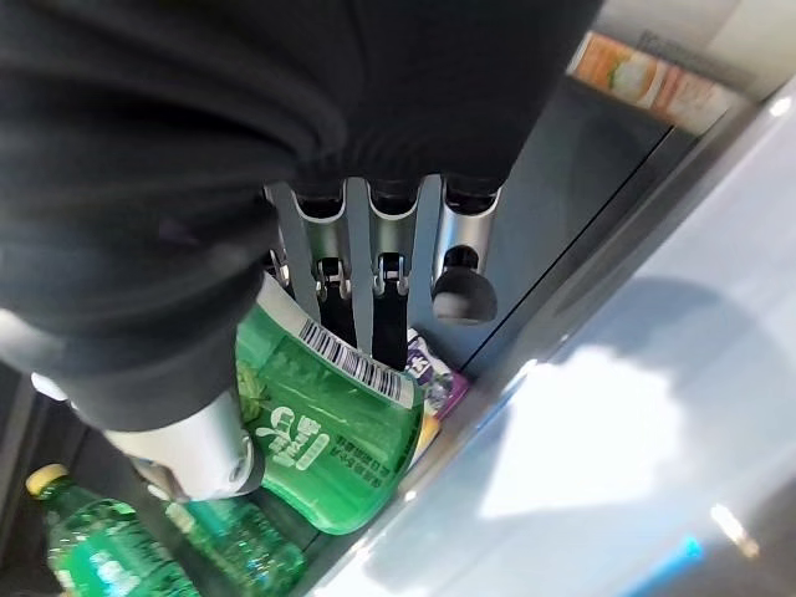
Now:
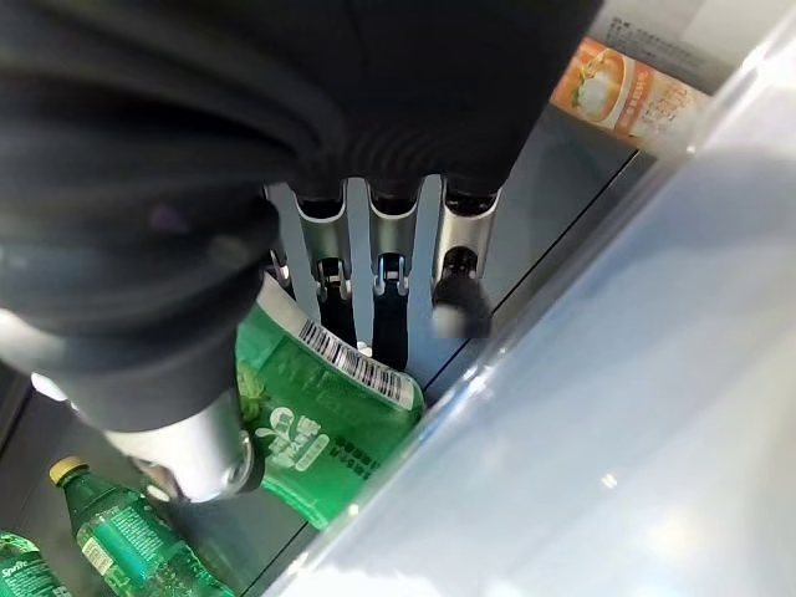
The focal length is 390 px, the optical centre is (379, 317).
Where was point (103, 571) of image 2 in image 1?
[188, 528]
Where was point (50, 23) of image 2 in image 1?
on the gripper
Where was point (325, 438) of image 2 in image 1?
moved
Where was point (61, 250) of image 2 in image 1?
on the gripper
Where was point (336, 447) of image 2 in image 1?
moved
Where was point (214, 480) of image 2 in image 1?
on the gripper
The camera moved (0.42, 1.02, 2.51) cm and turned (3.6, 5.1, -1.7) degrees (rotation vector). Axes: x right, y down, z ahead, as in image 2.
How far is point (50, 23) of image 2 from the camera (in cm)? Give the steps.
Match in image 1: it moves with the camera, so can't triangulate
Depth ~ 4.1 cm
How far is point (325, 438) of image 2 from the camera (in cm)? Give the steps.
Match in image 1: it moved, so can't triangulate
Depth ~ 10.3 cm
